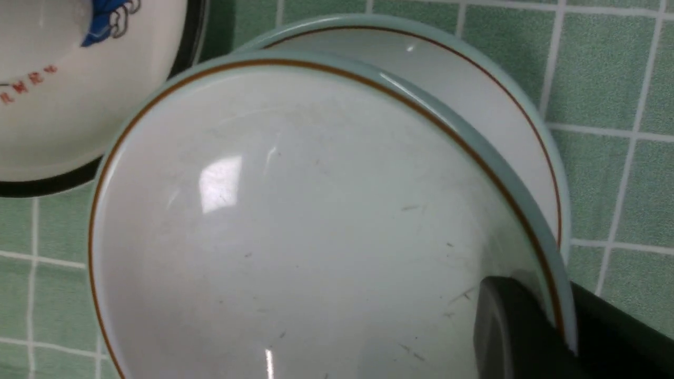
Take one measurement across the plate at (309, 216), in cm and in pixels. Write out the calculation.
Actual size ≈ 11.2 cm
Edge pixels: (91, 215), (542, 214)
Apparent size = √((542 - 91)² + (215 - 214)²) = 451 px
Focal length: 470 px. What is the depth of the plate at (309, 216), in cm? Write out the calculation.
Depth = focal length × actual size / apparent size = 470 × 11.2 / 451 = 11.7 cm
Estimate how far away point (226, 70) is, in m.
0.104
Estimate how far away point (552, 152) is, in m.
0.187
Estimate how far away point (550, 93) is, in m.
0.201
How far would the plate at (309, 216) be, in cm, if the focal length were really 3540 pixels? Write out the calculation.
Depth = focal length × actual size / apparent size = 3540 × 11.2 / 451 = 87.9 cm
